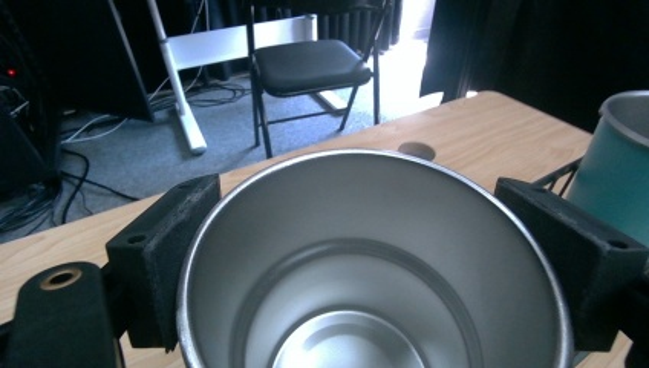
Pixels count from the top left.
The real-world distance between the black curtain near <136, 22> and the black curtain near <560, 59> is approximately 185.5 cm.
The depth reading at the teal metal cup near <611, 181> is 20.8 cm.
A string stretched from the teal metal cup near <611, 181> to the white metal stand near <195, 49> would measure 174.4 cm.
